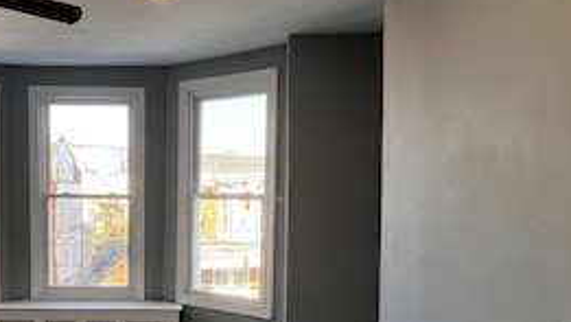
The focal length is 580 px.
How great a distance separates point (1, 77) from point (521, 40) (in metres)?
4.01

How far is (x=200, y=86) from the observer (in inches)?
174

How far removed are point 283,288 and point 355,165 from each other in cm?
95

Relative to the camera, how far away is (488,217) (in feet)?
5.41

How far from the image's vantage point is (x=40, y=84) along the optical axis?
176 inches

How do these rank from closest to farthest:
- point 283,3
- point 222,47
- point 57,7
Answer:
point 57,7
point 283,3
point 222,47

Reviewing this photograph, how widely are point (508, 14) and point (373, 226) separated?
238cm

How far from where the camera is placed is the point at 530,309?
144 centimetres

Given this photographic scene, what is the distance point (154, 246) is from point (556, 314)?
11.9 ft

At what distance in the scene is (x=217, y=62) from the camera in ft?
14.3

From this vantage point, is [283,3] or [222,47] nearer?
[283,3]

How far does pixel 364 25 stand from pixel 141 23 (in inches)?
51.6

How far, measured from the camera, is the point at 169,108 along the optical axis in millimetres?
4544

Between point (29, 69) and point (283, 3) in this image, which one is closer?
point (283, 3)

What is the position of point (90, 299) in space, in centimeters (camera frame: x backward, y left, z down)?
(-446, 159, 111)

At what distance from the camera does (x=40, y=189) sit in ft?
14.6

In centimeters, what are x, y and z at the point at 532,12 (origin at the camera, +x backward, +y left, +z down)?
(-150, -56, -34)

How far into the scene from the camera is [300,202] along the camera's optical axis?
3780 mm

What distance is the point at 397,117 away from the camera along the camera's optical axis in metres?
2.41

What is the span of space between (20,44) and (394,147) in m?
2.69

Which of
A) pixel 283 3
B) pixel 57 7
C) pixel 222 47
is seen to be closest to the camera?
pixel 57 7

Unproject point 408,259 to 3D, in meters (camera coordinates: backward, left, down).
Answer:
(-2.21, -0.44, 0.37)
